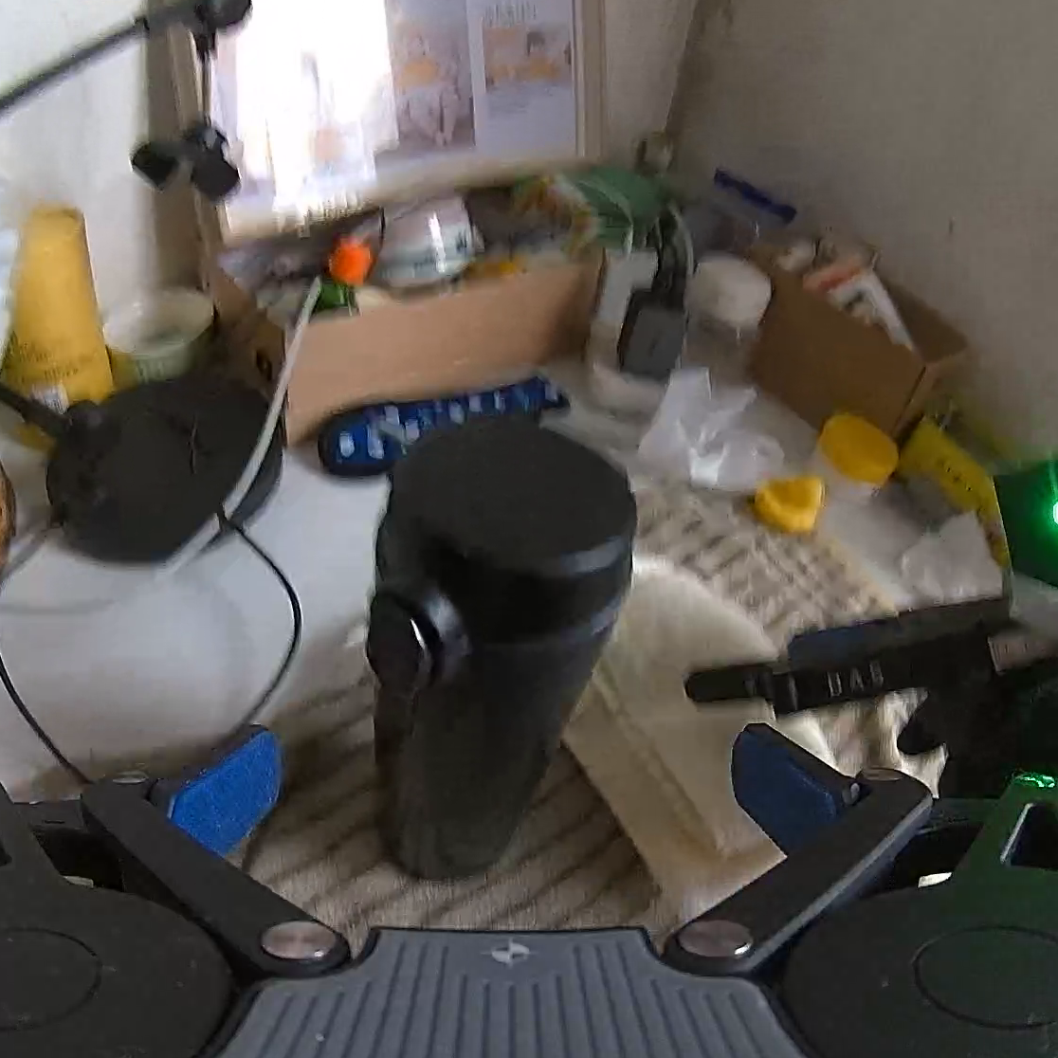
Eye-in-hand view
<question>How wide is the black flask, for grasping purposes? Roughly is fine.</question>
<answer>0.05 meters</answer>
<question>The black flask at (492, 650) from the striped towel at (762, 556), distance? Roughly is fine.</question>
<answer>0.35 meters</answer>
